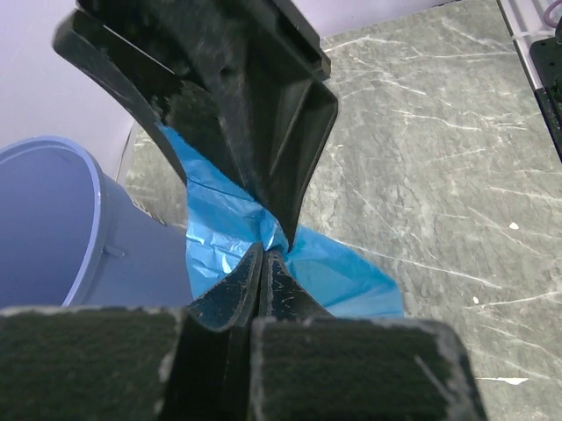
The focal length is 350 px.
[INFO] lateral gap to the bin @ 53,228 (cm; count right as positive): -27.7
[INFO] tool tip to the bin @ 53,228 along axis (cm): 16.8
